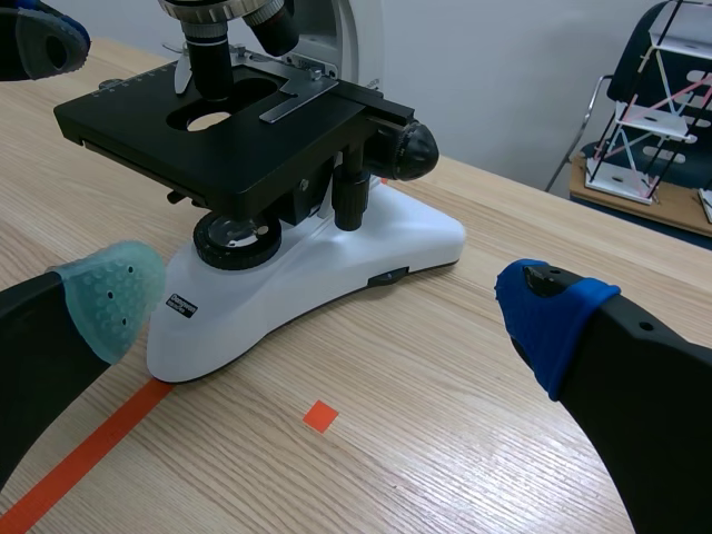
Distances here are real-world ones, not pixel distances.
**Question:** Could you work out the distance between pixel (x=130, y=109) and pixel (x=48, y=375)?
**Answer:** 204 mm.

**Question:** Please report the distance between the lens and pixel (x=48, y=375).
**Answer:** 83 mm.

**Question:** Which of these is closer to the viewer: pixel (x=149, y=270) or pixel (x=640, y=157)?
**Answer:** Pixel (x=149, y=270).

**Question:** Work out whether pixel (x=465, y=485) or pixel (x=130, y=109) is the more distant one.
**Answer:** Pixel (x=465, y=485).

